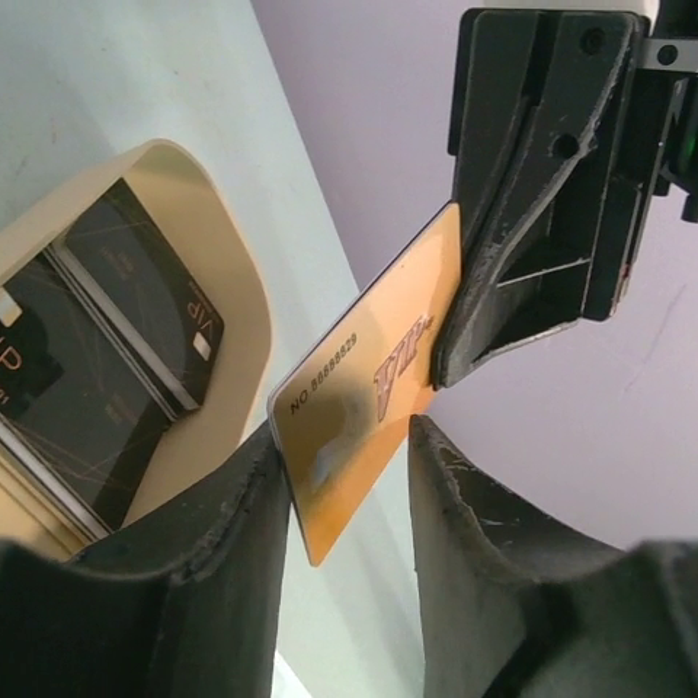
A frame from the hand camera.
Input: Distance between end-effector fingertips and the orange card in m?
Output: 0.012 meters.
